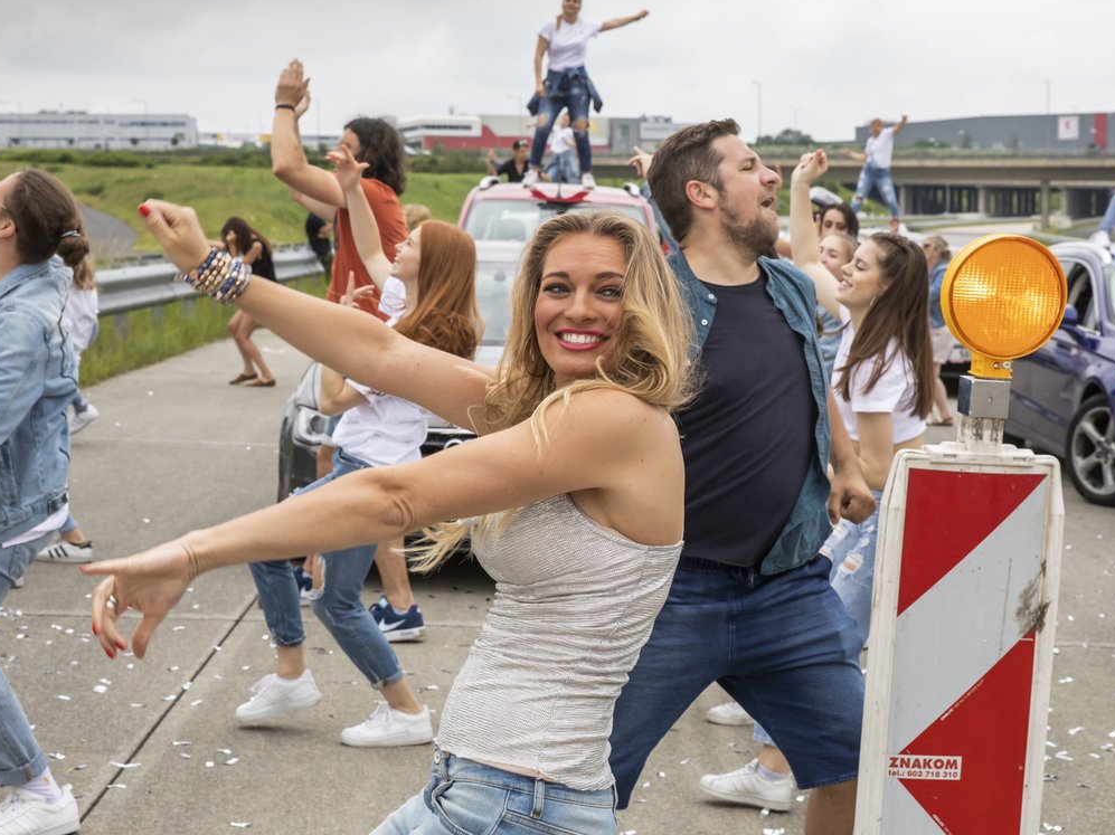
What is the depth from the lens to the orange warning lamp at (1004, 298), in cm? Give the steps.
Edge pixels: (1003, 234), (1003, 378)
Real size across the view ≈ 28.5 cm
Size in pixels = 378 - 234 = 144 px
Focal length ≈ 1670 px
Distance from the camera = focal length * real size / size in pixels = 1670 * 28.5 / 144 = 330.5 cm
